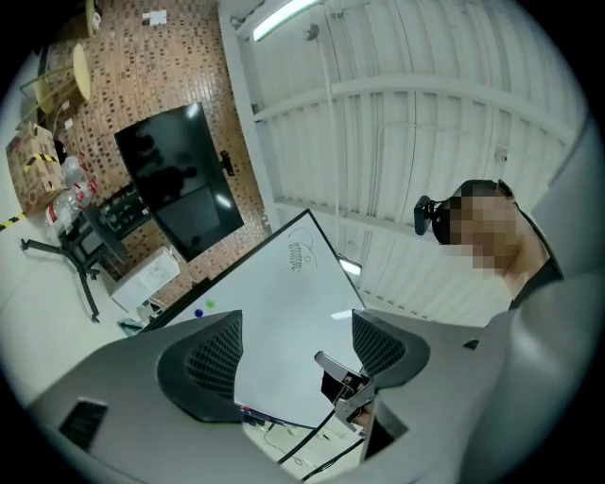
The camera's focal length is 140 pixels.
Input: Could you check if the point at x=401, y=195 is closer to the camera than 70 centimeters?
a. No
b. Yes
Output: a.
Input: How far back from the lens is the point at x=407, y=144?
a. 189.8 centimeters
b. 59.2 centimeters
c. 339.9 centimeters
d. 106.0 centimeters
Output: d.
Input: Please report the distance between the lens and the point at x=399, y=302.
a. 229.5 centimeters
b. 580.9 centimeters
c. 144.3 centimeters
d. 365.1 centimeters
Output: a.
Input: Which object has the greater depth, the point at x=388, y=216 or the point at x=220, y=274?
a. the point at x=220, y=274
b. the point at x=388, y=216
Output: b.
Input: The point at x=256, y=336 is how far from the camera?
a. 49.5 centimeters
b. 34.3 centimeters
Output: a.
